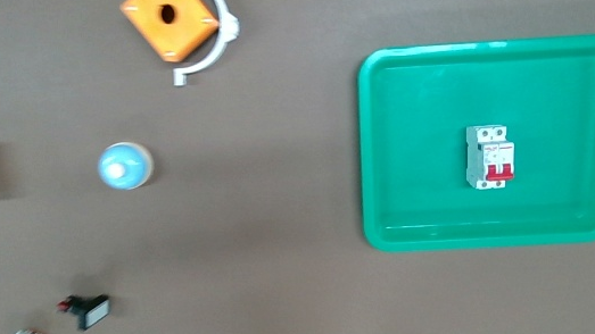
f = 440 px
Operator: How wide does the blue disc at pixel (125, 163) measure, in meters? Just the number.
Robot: 0.064
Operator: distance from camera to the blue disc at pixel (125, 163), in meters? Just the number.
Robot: 0.563
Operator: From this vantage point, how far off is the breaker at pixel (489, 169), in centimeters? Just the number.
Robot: 52.2
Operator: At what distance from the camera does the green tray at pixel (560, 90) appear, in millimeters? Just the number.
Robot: 559
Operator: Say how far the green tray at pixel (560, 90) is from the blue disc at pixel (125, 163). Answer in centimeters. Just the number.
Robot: 56.4
